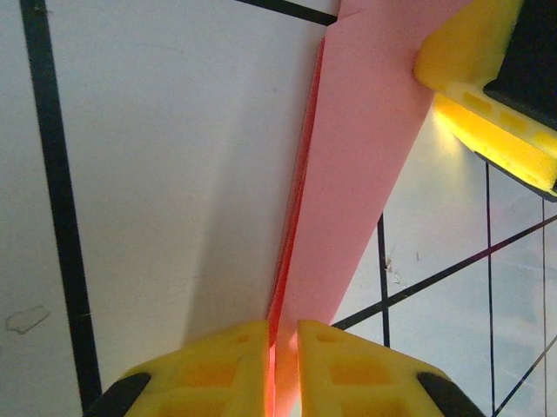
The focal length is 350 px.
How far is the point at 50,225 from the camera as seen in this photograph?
0.213ft

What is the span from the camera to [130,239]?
7.4cm

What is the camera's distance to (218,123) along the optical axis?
0.09m

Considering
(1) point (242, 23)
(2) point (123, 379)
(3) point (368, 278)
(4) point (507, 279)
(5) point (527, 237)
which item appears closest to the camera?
(2) point (123, 379)

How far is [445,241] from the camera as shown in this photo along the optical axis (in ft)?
0.53

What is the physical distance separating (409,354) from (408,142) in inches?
3.47

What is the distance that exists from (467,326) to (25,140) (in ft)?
0.66

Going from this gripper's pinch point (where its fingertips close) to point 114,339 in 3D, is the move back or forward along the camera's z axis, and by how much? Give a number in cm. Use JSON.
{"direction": "back", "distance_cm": 2.1}

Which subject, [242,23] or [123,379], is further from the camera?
[242,23]

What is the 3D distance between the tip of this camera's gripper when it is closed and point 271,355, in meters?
0.009

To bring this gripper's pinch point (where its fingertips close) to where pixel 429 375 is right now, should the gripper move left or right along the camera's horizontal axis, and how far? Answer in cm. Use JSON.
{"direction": "right", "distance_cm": 2.7}

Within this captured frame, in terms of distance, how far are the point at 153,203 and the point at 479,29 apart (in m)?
0.10

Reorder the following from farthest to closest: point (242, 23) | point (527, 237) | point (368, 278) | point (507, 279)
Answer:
point (527, 237) → point (507, 279) → point (368, 278) → point (242, 23)

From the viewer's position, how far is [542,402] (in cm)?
26.1

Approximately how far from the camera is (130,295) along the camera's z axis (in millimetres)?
74

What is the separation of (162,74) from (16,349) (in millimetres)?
62

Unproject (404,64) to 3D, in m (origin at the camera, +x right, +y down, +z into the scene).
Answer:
(0.047, -0.054, 0.126)

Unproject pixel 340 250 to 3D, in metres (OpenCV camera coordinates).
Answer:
(0.021, 0.013, 0.115)

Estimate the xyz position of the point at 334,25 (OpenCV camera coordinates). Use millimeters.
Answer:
(18, -59, 109)

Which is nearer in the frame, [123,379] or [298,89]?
[123,379]

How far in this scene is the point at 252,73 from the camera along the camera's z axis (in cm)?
9.2

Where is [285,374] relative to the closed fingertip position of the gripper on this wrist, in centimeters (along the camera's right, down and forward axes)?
(0.1, 1.4, 0.7)

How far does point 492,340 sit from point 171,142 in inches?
8.39

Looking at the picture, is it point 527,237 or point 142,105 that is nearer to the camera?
point 142,105

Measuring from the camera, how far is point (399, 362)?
0.07 metres

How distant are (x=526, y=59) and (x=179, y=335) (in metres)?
0.11

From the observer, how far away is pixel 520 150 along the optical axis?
0.14m
